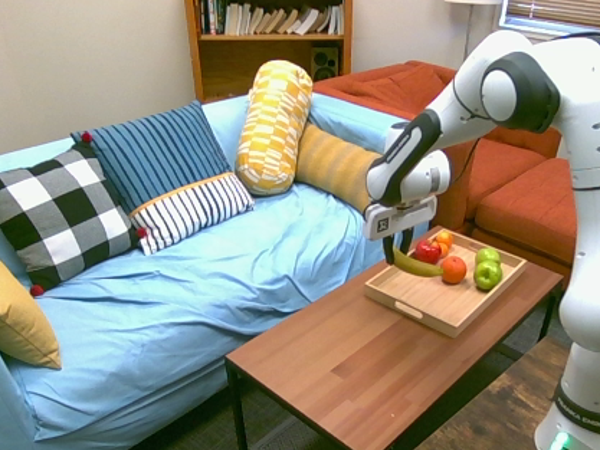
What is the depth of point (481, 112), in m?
0.936
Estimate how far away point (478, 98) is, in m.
0.915
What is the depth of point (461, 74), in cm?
93.2
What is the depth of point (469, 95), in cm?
92.3
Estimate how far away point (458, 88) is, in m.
0.940
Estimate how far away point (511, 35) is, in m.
0.865
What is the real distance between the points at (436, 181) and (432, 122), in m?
0.193
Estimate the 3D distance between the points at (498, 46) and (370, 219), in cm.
50.3
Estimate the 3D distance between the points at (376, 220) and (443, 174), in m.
0.195
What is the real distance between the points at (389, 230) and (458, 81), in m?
0.447
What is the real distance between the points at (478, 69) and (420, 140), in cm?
16.4
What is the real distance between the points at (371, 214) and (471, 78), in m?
0.434
